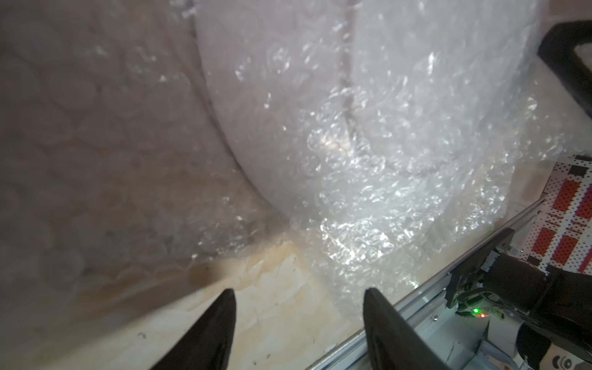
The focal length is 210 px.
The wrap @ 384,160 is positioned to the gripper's right.
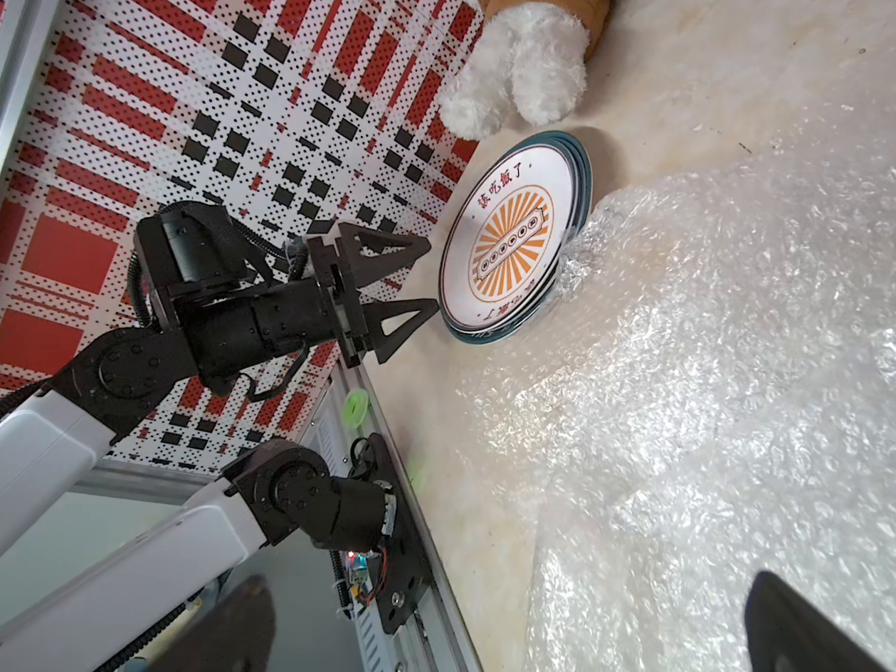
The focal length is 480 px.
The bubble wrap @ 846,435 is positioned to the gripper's right.
